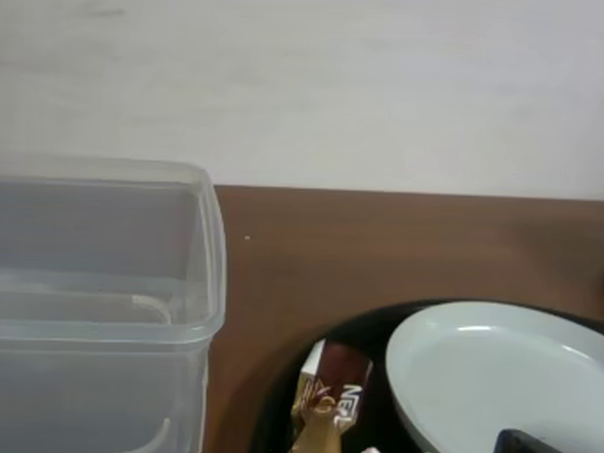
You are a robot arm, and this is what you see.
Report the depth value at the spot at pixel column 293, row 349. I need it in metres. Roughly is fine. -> 0.39m
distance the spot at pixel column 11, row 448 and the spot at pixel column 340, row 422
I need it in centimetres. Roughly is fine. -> 16cm
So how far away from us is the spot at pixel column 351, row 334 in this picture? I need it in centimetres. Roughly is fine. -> 38cm
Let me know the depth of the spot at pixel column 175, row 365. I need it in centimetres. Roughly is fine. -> 23cm
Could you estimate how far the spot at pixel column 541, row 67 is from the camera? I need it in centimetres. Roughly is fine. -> 65cm
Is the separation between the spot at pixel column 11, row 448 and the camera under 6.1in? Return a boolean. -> false
